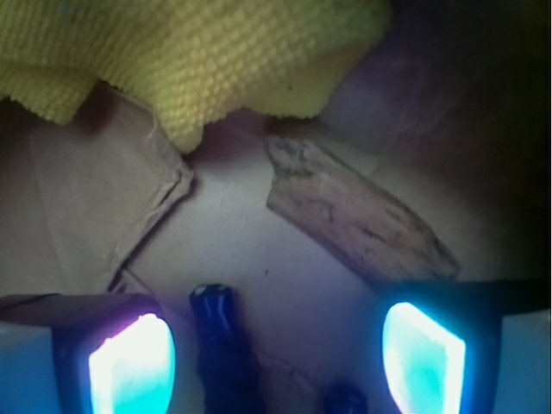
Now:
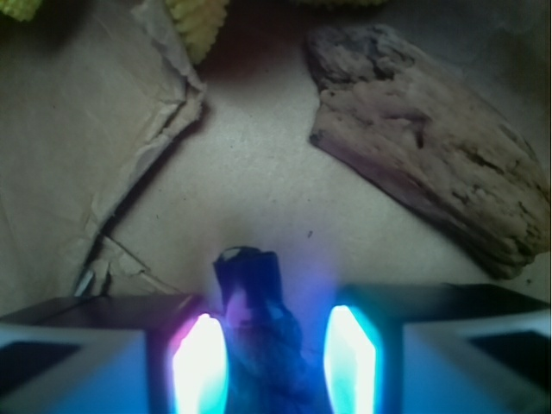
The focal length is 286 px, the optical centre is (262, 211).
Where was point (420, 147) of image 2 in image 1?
[331, 221]
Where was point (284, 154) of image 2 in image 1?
[247, 218]
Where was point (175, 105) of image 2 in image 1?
[172, 183]
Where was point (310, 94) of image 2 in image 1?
[269, 173]
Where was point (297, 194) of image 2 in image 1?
[255, 245]
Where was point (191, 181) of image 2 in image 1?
[183, 234]
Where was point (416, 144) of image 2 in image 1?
[329, 219]
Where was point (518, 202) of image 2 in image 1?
[396, 262]
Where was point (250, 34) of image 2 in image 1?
[226, 132]
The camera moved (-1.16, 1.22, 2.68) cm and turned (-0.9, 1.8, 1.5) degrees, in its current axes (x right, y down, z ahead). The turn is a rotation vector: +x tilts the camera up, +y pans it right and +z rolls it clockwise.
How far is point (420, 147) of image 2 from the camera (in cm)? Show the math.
Same point in image 1: (331, 221)
Lens distortion: small
Without the rotation = (331, 221) rotated by (0.9, -1.8, -1.5) degrees = (322, 215)
Disparity in x = 322 − 420 = -98 px
Pixels from centre = 322 − 262 = 60 px
Depth = (focal length × move right − pixels from centre × move ahead) / disparity = (286 × (-1.16) − 60 × 2.68) / (-98) = (-331.76 − 160.8) / (-98) = -492.56 / (-98) = 5.0 cm
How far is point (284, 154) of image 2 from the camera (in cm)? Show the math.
Same point in image 1: (247, 218)
Lens distortion: small
Without the rotation = (247, 218) rotated by (0.9, -1.8, -1.5) degrees = (238, 214)
Disparity in y = 214 − 154 = 60 px
Pixels from centre = 214 − 211 = 3 px
Depth = (focal length × move down − pixels from centre × move ahead) / disparity = (286 × 1.22 − 3 × 2.68) / 60 = (348.92 − 8.04) / 60 = 340.88 / 60 = 5.7 cm
